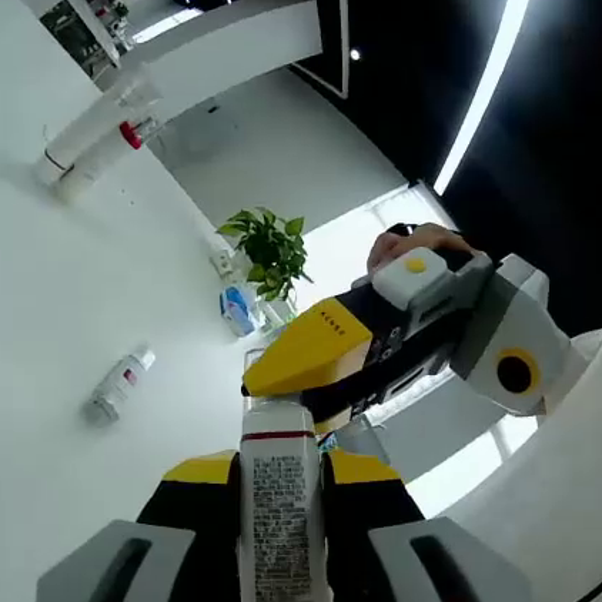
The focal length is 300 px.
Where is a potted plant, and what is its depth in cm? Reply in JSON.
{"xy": [271, 244], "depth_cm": 106.8}
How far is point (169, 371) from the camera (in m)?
0.38
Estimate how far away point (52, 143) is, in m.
0.23
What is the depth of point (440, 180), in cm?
208.3
